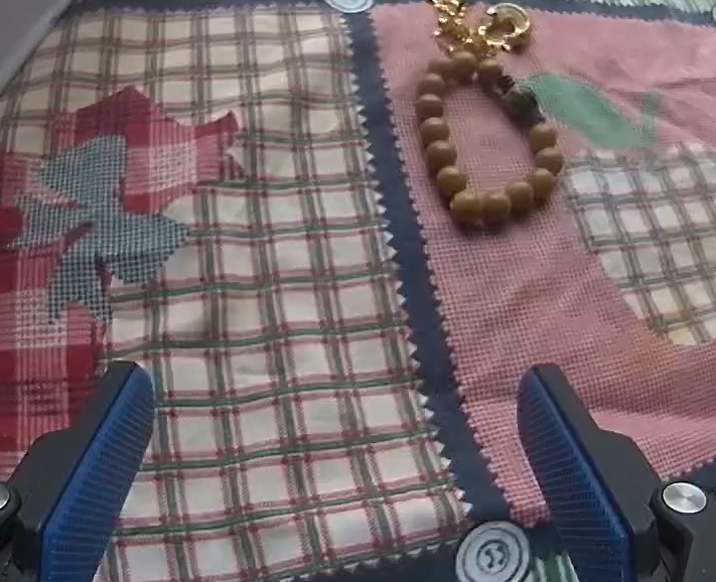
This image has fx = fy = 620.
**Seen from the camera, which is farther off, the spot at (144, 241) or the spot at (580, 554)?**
spot at (144, 241)

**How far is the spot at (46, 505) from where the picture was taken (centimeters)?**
7.6

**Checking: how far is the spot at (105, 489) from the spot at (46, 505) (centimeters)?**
1.7

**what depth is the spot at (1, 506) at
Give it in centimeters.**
7.3

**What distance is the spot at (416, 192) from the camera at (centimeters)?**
22.4

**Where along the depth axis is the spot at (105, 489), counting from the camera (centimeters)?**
9.3

